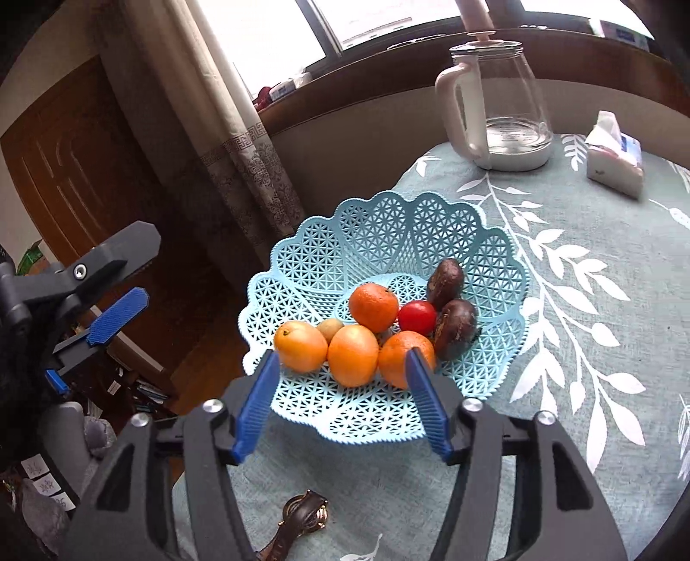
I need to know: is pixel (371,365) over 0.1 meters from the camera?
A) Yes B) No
A
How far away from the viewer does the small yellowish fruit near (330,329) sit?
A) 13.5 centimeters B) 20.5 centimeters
B
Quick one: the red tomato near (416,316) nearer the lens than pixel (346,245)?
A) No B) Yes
B
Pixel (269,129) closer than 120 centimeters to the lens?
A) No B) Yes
B
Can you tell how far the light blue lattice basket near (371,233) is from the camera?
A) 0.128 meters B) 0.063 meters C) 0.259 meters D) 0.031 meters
C
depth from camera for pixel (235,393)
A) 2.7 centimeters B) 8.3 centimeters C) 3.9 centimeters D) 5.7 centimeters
B
